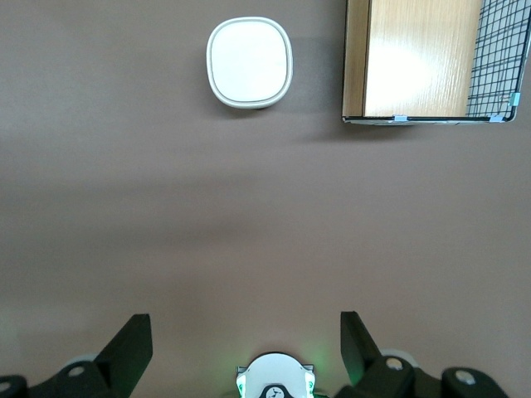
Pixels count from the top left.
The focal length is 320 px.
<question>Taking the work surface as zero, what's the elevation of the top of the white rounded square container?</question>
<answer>approx. 13.3 centimeters</answer>
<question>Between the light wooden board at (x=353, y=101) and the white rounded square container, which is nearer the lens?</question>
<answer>the white rounded square container</answer>
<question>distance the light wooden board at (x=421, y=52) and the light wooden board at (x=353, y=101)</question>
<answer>approx. 14.7 centimeters</answer>
